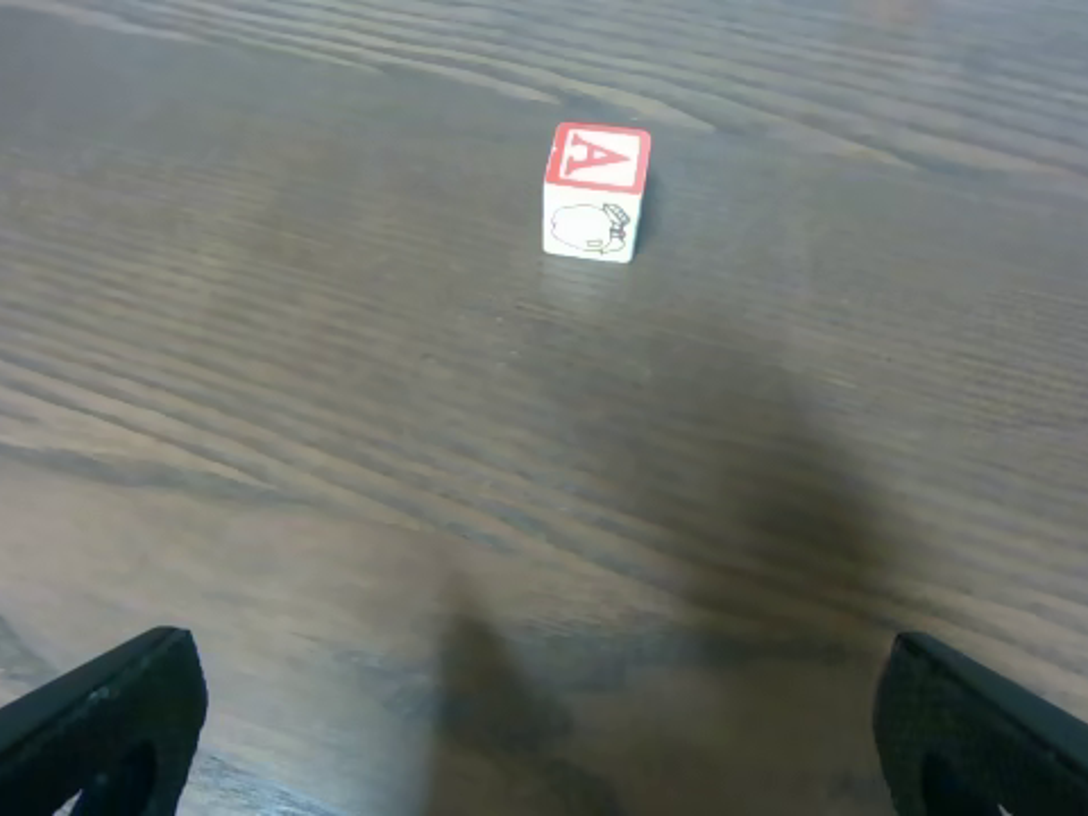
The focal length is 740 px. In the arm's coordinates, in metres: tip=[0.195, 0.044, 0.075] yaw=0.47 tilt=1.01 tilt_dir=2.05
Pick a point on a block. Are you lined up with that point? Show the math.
Block: at (597, 177)
Where the gripper would land if lowered straight down: (530, 754)
Gap right in the image ≈ 0.019 m
Gap up in the image ≈ 0.156 m
Image right, in the arm's axes = (cos(yaw), sin(yaw)) = (cos(0.47), sin(0.47)) = (0.892, 0.453)
Image up, in the arm's axes = (-sin(yaw), cos(yaw)) = (-0.453, 0.892)
Move = gap right · image right + gap up · image up = 0.019 · (0.892, 0.453) + 0.156 · (-0.453, 0.892) = (-0.054, 0.148) m
New position = tip + move = (0.195, 0.044) + (-0.054, 0.148) = (0.141, 0.192) m
Distance to move = √((-0.054)² + 0.148²) = 0.158 m
Lined up (within 0.02 m)? 0.158 ≥ 0.02, so no
